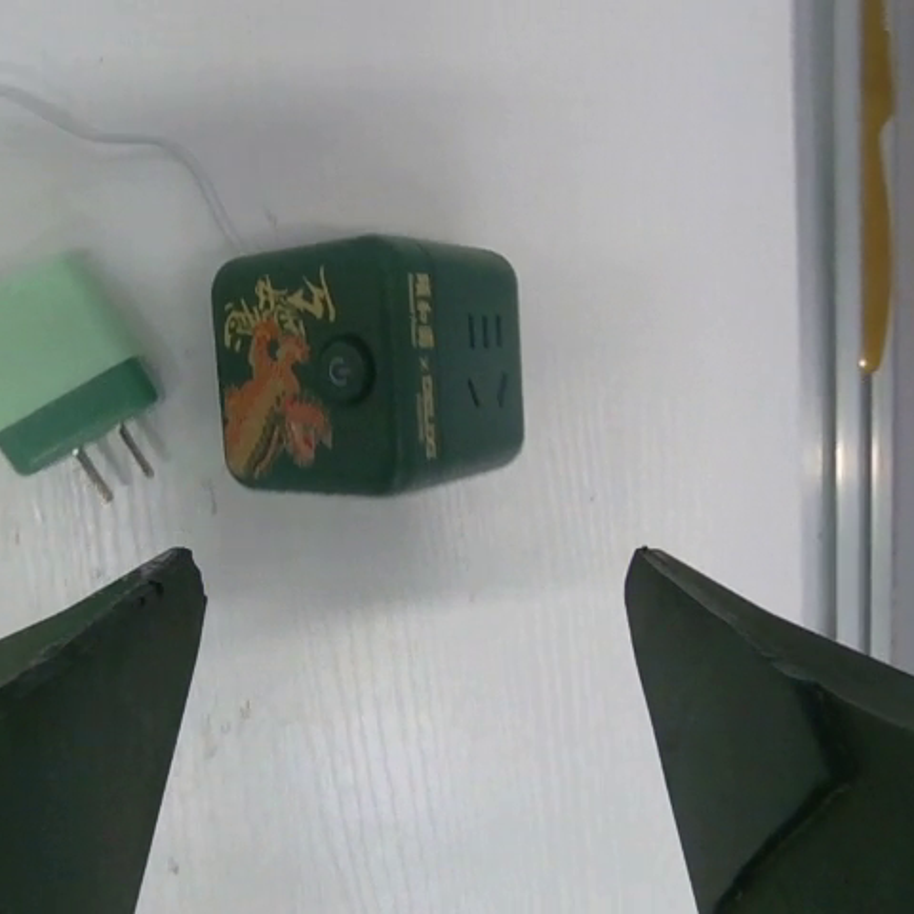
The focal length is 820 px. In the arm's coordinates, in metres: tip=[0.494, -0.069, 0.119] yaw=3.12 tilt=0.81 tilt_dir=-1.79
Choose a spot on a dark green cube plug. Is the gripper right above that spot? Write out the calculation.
Dark green cube plug: pixel (370, 372)
Going straight down, the gripper lands at: (354, 492)
Error right in the picture ≈ -0.005 m
Error up in the picture ≈ 0.035 m
Picture right, in the arm's axes = (cos(yaw), sin(yaw)) = (cos(3.12), sin(3.12)) = (-1.000, 0.022)
Picture up, in the arm's axes = (-sin(yaw), cos(yaw)) = (-0.022, -1.000)
Move = error right × picture right + error up × picture up = -0.005 × (-1.000, 0.022) + 0.035 × (-0.022, -1.000) = (0.004, -0.035) m
New position = tip + move = (0.494, -0.069) + (0.004, -0.035) = (0.498, -0.104) m
Distance to move = √(0.004² + (-0.035)²) = 0.035 m
Lined up (within 0.02 m)? 0.035 ≥ 0.02, so no
